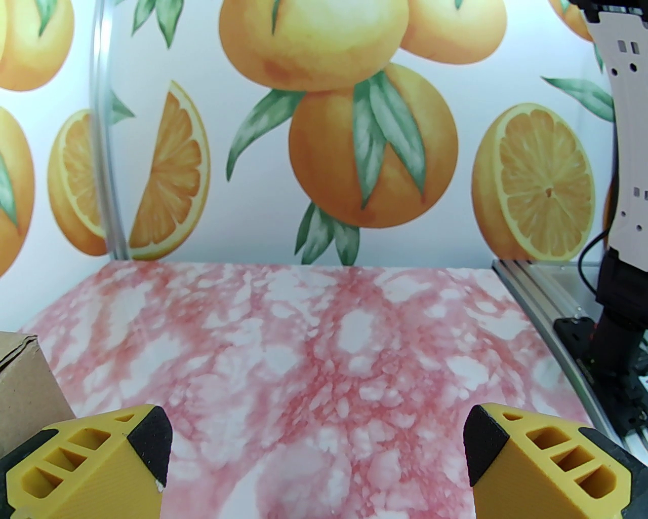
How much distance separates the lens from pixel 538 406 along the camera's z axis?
228 mm

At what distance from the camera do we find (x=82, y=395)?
25.4 centimetres

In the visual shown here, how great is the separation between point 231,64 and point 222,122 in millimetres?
104

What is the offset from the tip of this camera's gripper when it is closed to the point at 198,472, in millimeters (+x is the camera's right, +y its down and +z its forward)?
(-77, 104, 104)

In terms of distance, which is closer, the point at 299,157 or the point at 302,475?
the point at 302,475

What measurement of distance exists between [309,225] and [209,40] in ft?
1.224

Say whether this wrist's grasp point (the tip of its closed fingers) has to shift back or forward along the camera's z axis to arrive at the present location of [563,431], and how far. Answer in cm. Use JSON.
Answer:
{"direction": "back", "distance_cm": 3.1}

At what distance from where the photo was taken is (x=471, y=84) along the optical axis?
44.1cm

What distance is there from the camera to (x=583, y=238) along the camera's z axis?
49.6 centimetres

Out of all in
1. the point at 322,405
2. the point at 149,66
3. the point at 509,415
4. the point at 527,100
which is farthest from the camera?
the point at 149,66

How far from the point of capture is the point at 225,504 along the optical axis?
173mm

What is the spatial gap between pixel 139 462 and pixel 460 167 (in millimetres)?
549

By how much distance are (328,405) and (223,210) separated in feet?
1.356

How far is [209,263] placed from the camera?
1.845ft

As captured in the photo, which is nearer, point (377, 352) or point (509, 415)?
point (509, 415)

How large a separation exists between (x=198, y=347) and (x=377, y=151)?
1.253 feet

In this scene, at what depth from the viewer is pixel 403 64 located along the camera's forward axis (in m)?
0.447

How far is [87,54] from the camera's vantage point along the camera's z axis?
0.444 meters

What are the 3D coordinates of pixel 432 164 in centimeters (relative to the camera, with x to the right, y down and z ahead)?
(18.5, -15.1, 50.2)

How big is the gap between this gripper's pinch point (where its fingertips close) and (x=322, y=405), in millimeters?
188

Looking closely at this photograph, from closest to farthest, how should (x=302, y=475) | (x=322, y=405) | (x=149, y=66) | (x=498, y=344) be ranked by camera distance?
(x=302, y=475) < (x=322, y=405) < (x=498, y=344) < (x=149, y=66)

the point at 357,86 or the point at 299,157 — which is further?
the point at 299,157

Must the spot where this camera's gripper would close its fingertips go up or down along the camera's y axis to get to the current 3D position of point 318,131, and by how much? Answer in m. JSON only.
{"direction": "up", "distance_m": 0.249}

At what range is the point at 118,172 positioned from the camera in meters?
0.577

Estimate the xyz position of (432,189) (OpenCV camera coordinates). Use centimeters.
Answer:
(18.8, -11.5, 51.6)

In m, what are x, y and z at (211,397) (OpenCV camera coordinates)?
(-0.091, 0.119, 0.272)

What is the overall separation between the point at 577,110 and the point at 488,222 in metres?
0.289
